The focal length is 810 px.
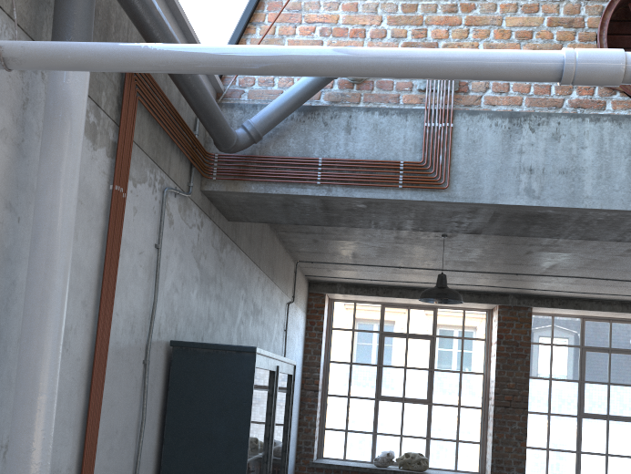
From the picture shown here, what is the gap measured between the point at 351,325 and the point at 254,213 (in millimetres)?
8421

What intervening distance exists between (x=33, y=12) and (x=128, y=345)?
1974mm

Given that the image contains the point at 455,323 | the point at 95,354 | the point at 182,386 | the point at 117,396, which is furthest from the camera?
the point at 455,323

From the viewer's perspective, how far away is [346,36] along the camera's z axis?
241 inches

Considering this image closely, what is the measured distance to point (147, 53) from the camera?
8.62 feet

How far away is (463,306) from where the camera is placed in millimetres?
14370

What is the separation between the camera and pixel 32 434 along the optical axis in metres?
2.67

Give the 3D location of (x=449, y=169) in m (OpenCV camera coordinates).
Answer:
(0.93, -0.47, 5.72)

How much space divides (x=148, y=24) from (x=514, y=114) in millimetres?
2934

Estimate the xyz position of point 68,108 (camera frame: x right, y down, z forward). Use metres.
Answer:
(-0.89, -0.46, 2.88)

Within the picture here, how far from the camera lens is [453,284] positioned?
515 inches

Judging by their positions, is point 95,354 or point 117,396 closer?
point 95,354

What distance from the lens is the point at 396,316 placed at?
1466cm

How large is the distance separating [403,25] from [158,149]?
2284mm

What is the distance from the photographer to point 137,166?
14.5 ft

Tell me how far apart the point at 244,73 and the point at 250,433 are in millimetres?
3205

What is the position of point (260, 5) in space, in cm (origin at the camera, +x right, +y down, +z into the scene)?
(-42, -176, 622)

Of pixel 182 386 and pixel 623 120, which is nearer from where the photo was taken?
pixel 182 386

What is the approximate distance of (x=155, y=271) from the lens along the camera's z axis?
191 inches

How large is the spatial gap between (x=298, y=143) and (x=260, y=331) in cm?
364

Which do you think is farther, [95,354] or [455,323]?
[455,323]

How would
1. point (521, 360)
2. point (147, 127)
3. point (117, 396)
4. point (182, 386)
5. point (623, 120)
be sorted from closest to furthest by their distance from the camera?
point (117, 396) → point (147, 127) → point (182, 386) → point (623, 120) → point (521, 360)

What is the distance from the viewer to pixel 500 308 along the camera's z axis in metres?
13.8
